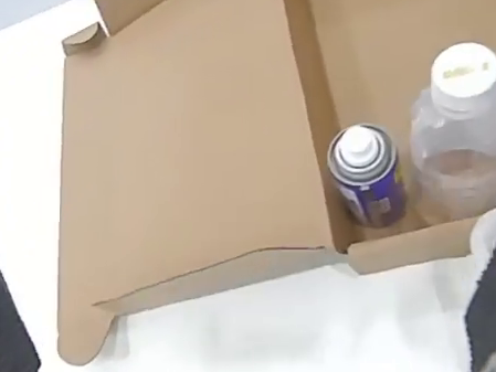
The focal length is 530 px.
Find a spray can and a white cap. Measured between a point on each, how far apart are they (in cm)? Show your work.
Spray can: at (365, 169), depth ≈ 33.4 cm
White cap: at (468, 68), depth ≈ 23.9 cm
Gap in the image plane ≈ 4.8 cm
Depth gap = 33.4 - 23.9 = 9.5 cm
Total distance = sqrt(gap in the image plane^2 + depth gap^2) = sqrt(4.8^2 + 9.5^2) = 10.6 cm
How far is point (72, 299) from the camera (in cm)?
47.5
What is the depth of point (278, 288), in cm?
42.6
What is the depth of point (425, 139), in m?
0.284
